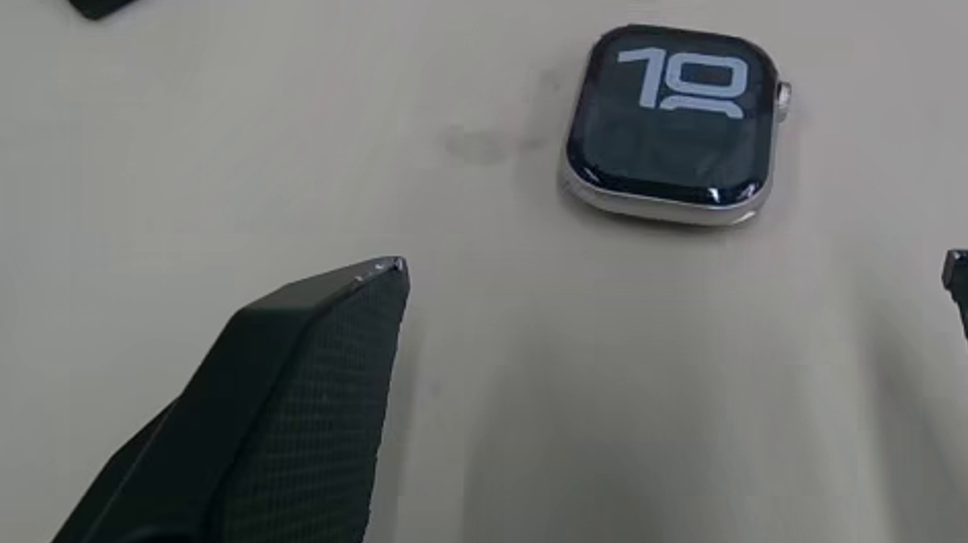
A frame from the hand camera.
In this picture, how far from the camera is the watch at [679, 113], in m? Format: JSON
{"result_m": 0.132}

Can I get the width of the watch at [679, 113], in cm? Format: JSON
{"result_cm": 3.3}

